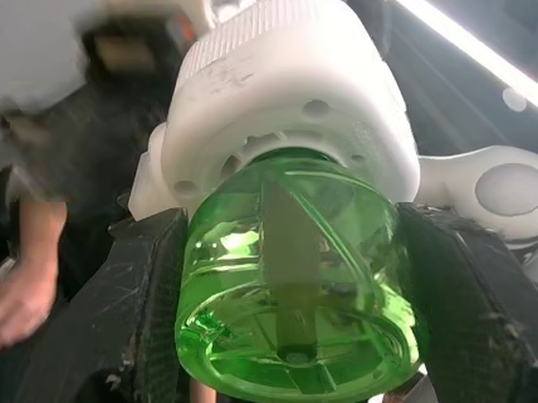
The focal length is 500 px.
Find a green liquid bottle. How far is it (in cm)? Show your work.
Location: (294, 317)
Edge pixels: (181, 291), (407, 266)
Size in pixels = √((407 − 181)² + (291 − 266)²) = 227 px
True size ≈ 4.0 cm
Distance = focal length × true size ÷ size in pixels = 500 × 4.0 ÷ 227 = 8.8 cm
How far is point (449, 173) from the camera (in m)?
0.33
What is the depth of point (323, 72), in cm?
9.6
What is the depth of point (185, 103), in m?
0.11
